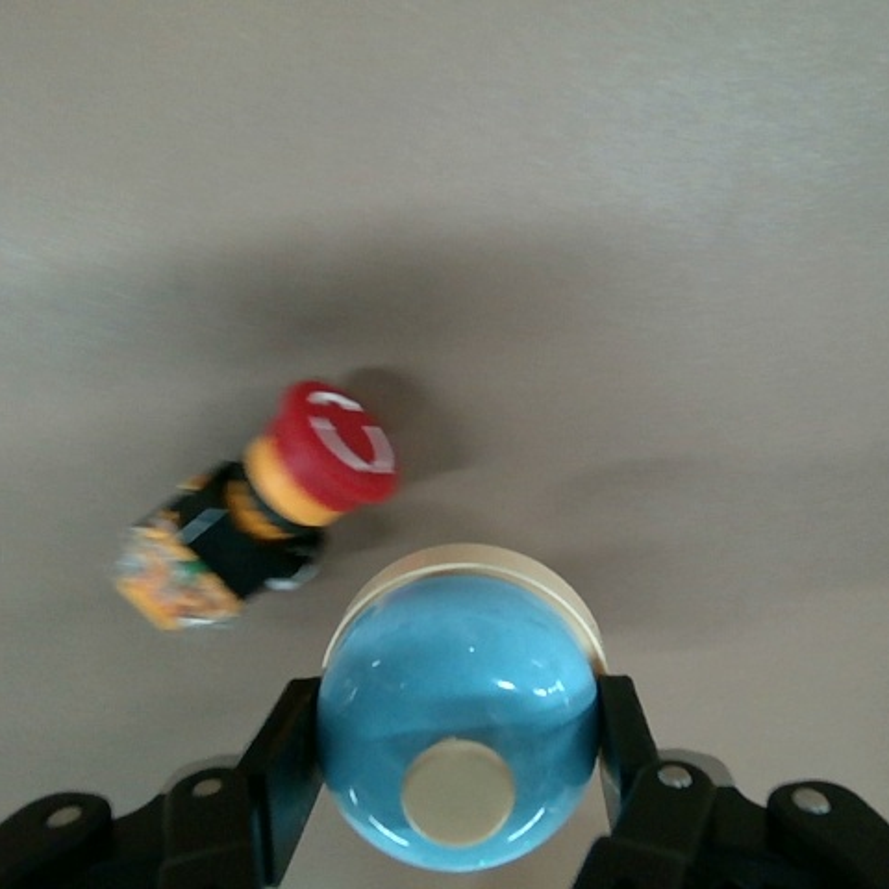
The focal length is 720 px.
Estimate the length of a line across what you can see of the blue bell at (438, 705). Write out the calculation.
Physical size ≈ 5.4 cm
Edges: (319, 698), (596, 716)
Apparent size = sqrt((596 - 319)^2 + (716 - 698)^2) = 278 px
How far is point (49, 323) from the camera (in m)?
0.20
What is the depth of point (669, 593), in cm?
22.0
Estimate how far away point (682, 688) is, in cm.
23.0
